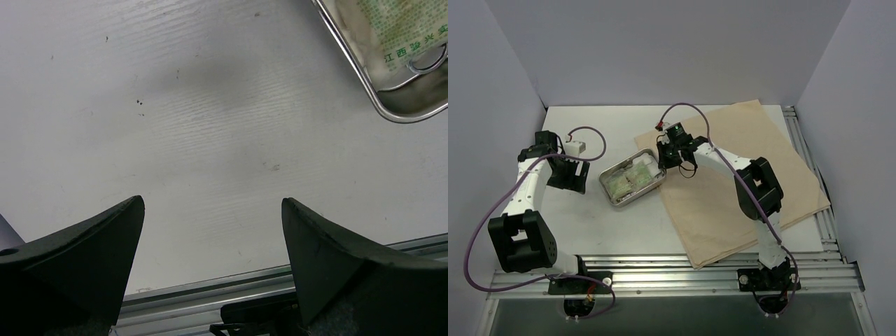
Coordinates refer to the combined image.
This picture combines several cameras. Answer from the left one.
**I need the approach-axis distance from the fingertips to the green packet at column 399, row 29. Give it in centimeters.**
approx. 12.1 centimeters

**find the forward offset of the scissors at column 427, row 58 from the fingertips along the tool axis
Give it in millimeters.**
approx. 121 millimeters

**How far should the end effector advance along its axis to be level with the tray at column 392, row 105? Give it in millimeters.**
approx. 95 millimeters

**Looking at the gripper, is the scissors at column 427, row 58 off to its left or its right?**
right

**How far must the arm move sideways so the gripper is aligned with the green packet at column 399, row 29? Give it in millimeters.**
right by 129 millimeters

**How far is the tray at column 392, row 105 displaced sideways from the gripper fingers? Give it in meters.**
right by 0.136 meters

